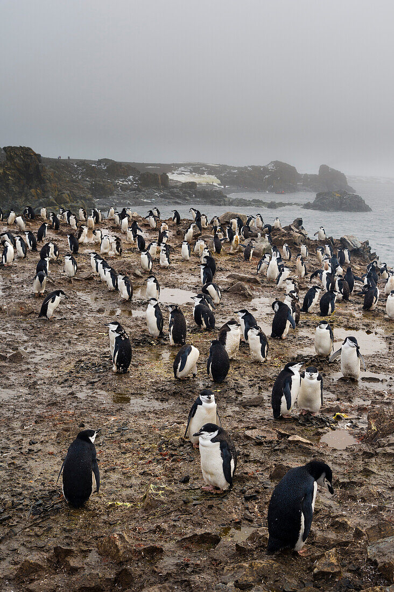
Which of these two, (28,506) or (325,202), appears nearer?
(28,506)

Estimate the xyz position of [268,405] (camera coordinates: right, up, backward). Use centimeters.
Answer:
(113, -173, -747)

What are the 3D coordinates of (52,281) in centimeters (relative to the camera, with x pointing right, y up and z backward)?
(-453, 46, -1480)

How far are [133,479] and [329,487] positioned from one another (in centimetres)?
225

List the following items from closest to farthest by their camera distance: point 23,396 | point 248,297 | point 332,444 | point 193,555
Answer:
1. point 193,555
2. point 332,444
3. point 23,396
4. point 248,297

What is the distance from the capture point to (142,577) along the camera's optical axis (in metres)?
3.66

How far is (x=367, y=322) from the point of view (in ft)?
42.9

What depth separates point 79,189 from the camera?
52.9 m

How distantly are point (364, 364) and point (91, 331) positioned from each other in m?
6.11

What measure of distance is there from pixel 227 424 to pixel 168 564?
304 cm

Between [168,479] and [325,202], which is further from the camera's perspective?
[325,202]

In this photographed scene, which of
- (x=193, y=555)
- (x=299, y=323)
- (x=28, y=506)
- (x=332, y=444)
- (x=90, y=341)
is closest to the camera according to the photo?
(x=193, y=555)

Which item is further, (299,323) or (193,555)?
(299,323)

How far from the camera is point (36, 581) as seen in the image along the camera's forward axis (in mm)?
3646

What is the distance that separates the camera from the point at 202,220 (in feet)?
87.9

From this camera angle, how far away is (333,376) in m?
8.86

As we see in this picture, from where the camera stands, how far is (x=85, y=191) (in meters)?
52.9

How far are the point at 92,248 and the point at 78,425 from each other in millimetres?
14874

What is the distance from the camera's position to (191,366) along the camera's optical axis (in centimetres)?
824

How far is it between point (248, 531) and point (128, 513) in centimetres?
120

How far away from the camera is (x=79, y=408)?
7207mm

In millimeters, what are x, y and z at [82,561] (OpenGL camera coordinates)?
(-939, -2170, -3857)

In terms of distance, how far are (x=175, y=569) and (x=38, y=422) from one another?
3578 mm
